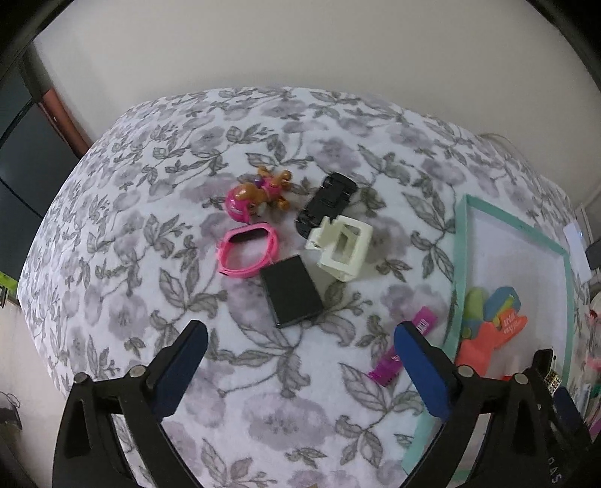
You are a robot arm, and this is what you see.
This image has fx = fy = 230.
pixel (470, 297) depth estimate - 6.7 inches
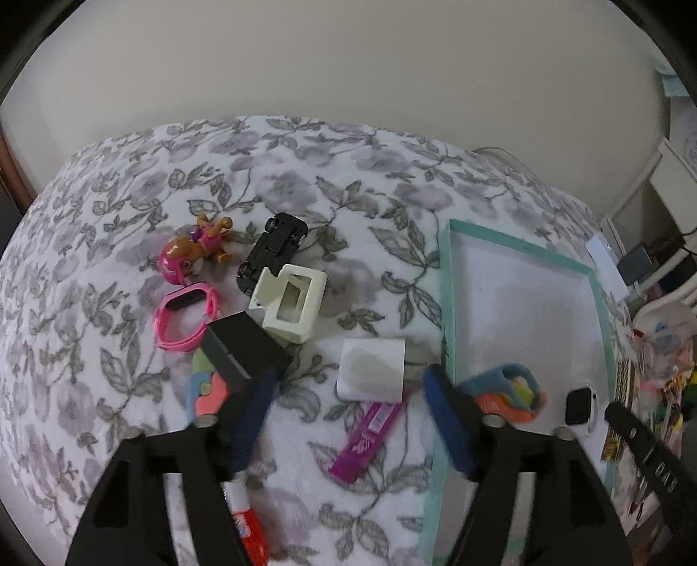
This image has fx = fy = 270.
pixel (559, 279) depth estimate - 10.0 inches
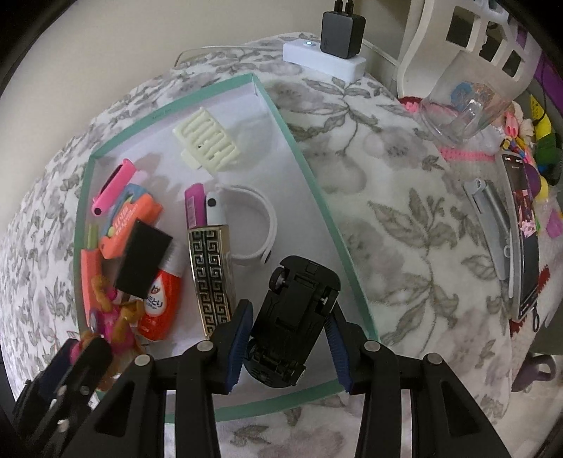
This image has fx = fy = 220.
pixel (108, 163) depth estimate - 7.7 inches
